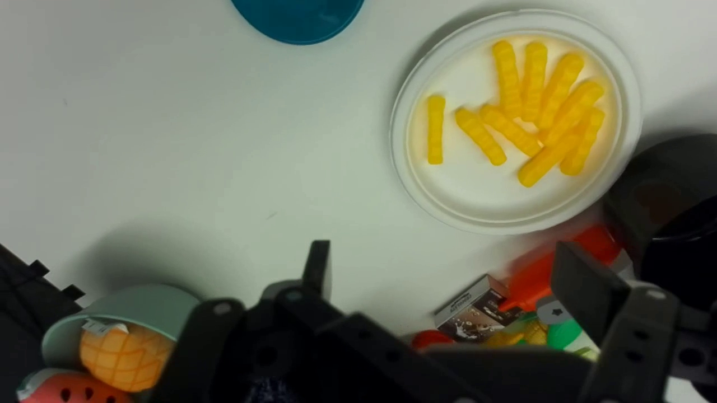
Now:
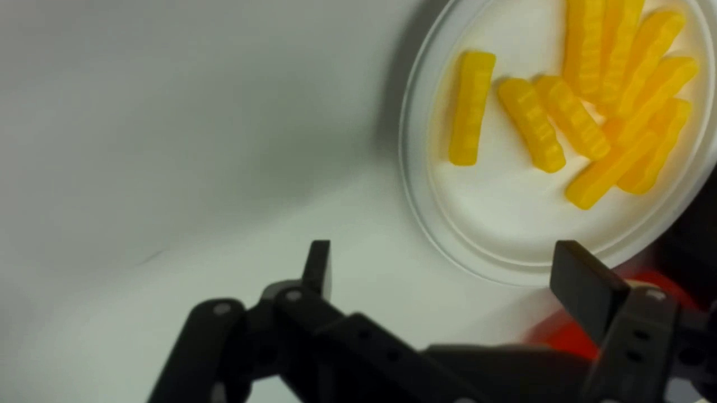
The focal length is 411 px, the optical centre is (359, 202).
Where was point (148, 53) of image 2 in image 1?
[253, 119]
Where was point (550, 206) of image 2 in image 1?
[509, 184]
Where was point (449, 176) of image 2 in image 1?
[431, 170]
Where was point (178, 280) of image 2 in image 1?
[281, 229]
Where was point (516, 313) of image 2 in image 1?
[495, 253]
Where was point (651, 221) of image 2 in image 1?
[586, 194]
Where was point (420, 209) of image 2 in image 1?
[409, 191]
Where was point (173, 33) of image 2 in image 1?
[264, 108]
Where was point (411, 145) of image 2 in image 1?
[399, 155]
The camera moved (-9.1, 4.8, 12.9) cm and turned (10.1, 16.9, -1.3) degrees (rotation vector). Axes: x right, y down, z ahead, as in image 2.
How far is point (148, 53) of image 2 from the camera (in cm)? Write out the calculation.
Same point in image 1: (253, 119)
Lens distortion: small
Without the rotation = (253, 119) rotated by (-10.1, -16.9, 1.3) degrees = (114, 183)
Disparity in y = 183 - 53 = 130 px
Pixels from centre = 183 - 202 = -19 px
Depth = (focal length * move down - pixels from centre * move ahead) / disparity = (411 * 4.8 - (-19) * 12.9) / 130 = (1972.8 - (-245.1)) / 130 = 2217.9 / 130 = 17.1 cm
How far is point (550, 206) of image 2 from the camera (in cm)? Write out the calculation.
Same point in image 1: (509, 184)
Lens distortion: small
Without the rotation = (509, 184) rotated by (-10.1, -16.9, 1.3) degrees = (382, 258)
Disparity in x = 382 - 550 = -168 px
Pixels from centre = 382 - 359 = 23 px
Depth = (focal length * move right - pixels from centre * move ahead) / disparity = (411 * (-9.1) - 23 * 12.9) / (-168) = (-3740.1 - 296.7) / (-168) = -4036.8 / (-168) = 24.0 cm
